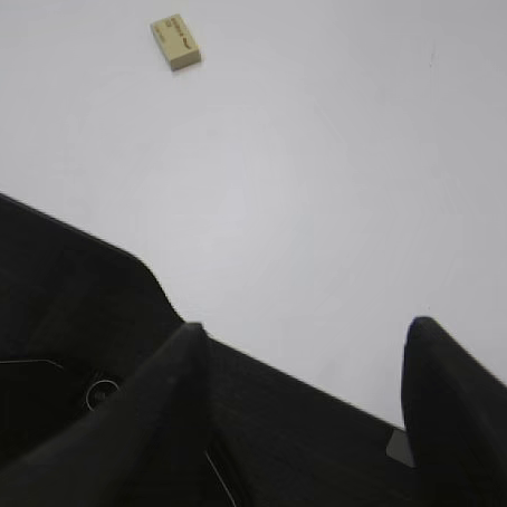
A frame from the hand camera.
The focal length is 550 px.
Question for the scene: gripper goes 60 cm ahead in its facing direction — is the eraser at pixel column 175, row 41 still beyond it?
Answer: No.
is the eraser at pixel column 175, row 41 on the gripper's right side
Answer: No.
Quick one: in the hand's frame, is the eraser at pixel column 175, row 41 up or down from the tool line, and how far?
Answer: 4.7 cm up.
